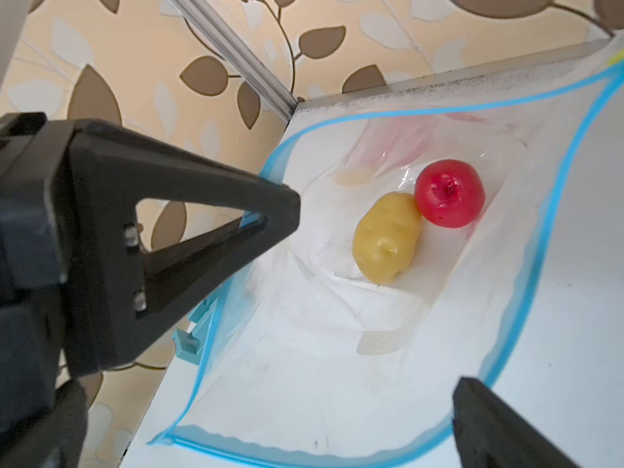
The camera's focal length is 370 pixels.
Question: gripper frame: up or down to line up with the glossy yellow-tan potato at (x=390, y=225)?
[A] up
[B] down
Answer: B

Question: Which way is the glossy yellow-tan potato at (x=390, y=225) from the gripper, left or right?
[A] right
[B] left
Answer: A

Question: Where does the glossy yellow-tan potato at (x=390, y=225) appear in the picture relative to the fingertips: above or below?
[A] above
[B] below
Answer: A

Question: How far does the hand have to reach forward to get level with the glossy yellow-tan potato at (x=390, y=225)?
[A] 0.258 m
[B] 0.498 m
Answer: A

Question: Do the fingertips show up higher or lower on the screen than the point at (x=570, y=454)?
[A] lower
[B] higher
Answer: B

